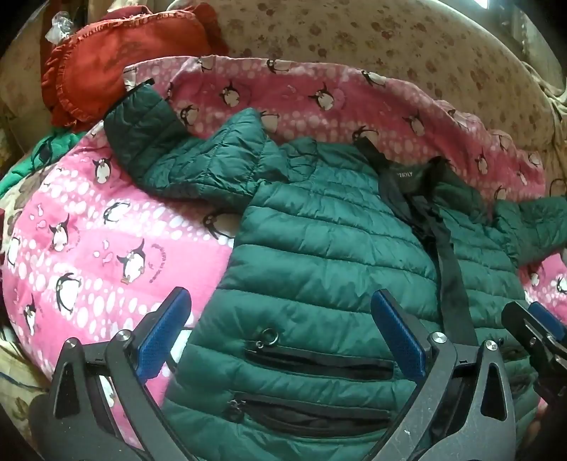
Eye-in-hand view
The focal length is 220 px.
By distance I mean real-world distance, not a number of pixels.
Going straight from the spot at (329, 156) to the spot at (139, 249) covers 31.3 cm.
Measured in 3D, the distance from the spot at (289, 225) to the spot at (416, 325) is 15.4 cm.
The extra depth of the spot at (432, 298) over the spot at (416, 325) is 9.3 cm.
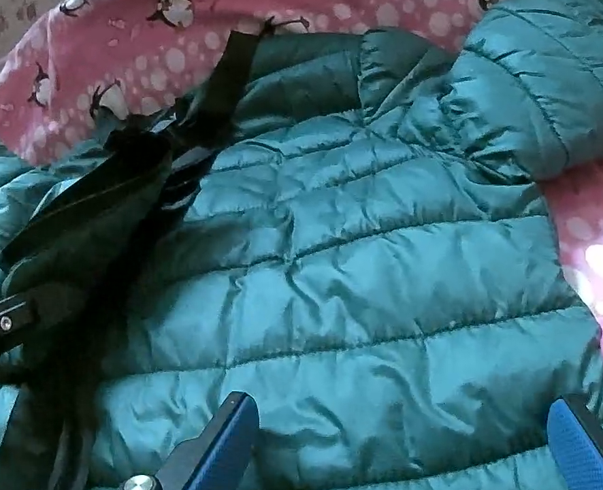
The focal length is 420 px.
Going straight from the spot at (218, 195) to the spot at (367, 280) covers 12.9 cm.
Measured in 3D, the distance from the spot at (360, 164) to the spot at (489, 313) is 11.5 cm.
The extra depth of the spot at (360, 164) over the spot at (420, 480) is 11.6 cm.
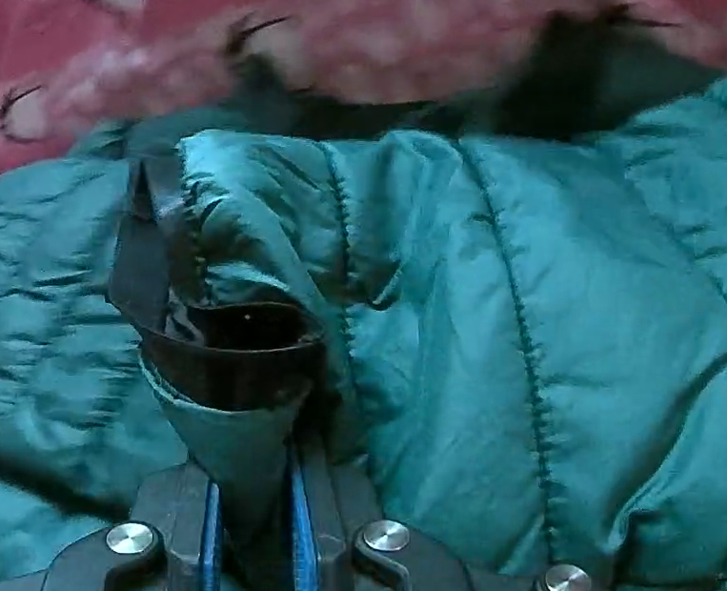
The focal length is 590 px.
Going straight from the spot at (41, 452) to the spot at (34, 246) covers 10.5 cm.
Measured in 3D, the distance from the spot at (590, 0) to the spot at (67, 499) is 28.8 cm.
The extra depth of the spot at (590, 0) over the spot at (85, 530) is 4.4 cm.
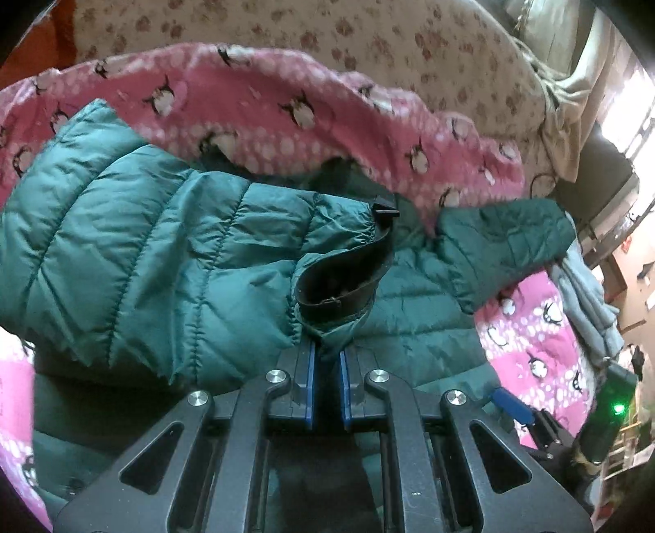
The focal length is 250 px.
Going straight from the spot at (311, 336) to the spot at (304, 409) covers 3.5 cm.
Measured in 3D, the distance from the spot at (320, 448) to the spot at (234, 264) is 13.1 cm.
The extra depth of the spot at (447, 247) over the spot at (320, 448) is 17.9 cm.
